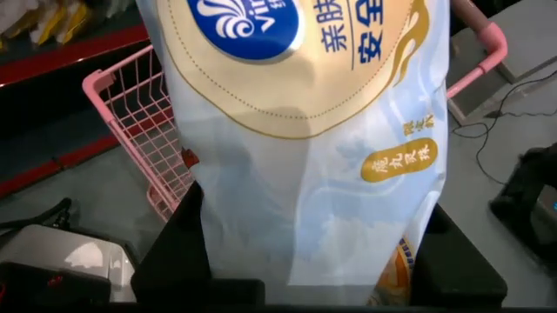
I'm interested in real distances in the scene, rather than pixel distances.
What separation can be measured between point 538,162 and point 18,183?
2.163 meters

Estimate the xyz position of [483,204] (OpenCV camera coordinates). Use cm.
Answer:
(106.9, 24.6, 145.2)

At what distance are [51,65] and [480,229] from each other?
71.24 inches

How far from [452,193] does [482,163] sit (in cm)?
28.6

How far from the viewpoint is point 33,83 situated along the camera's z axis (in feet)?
2.184

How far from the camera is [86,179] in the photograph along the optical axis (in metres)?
0.990

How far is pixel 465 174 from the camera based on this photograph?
146.3 cm

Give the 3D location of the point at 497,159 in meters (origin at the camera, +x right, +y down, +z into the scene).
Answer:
(1.222, 0.013, 1.555)

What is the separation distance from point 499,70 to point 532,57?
354 mm

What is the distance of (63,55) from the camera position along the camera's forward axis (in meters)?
0.652

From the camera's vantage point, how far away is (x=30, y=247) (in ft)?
2.448

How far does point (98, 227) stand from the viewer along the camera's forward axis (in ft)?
3.186

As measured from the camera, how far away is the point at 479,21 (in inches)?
17.84

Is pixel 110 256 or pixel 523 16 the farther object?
pixel 523 16

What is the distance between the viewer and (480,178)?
58.48 inches

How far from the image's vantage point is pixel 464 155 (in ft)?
4.874

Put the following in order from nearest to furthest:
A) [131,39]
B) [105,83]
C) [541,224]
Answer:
1. [105,83]
2. [131,39]
3. [541,224]

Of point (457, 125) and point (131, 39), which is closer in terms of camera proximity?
point (131, 39)

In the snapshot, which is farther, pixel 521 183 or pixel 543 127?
pixel 543 127

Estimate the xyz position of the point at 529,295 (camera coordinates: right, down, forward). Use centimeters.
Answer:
(123.4, 67.3, 137.7)

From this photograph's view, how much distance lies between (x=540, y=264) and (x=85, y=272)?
1973mm

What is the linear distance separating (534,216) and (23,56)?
1894 mm

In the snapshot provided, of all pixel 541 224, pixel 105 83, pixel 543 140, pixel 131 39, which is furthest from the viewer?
pixel 543 140
